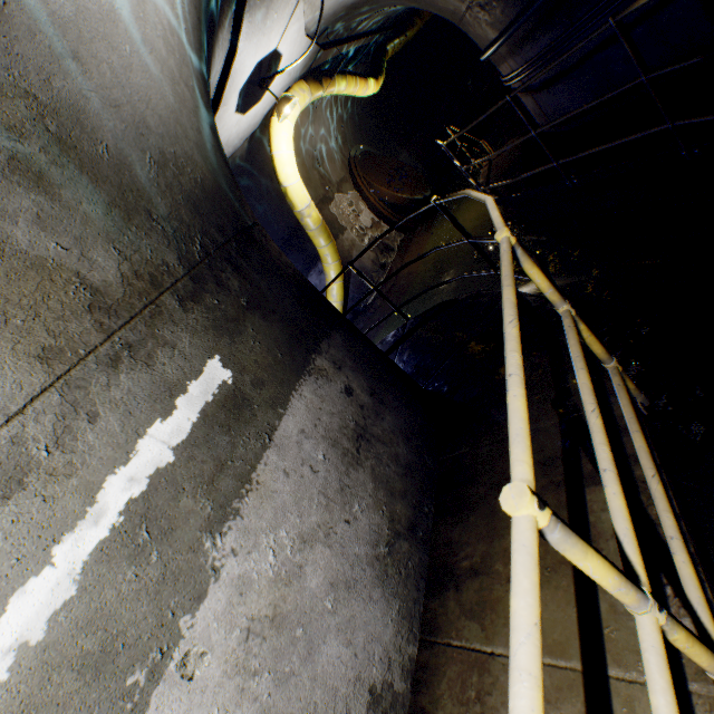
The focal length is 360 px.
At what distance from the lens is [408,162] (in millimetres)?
13711

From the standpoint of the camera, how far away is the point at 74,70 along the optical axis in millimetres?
1560

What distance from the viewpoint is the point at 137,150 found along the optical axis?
1.84 m

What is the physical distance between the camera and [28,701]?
109cm

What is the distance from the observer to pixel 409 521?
2393 millimetres

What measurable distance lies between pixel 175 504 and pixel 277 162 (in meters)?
6.24

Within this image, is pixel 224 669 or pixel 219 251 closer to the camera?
pixel 224 669

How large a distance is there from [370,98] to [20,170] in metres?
13.6

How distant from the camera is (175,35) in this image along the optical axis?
2.20 meters

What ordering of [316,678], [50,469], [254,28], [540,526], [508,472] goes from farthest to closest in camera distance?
[254,28] → [508,472] → [316,678] → [50,469] → [540,526]

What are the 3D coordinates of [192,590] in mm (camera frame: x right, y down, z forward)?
(-673, 956, 1460)

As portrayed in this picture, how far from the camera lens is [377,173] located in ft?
36.4

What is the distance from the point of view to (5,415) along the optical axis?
4.06ft

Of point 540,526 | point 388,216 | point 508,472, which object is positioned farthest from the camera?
point 388,216

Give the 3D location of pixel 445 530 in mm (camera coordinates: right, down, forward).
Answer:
(595, 1164, 2395)

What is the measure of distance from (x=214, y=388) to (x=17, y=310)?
82 centimetres

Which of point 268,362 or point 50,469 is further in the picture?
point 268,362

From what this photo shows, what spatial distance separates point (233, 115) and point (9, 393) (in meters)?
5.32

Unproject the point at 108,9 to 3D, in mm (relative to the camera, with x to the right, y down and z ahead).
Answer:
(-1181, -1653, 1698)

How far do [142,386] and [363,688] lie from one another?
70.8 inches

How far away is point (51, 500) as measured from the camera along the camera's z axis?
4.16 ft

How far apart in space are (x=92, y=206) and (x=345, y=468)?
1877 millimetres

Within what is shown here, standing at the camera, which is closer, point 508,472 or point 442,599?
point 442,599
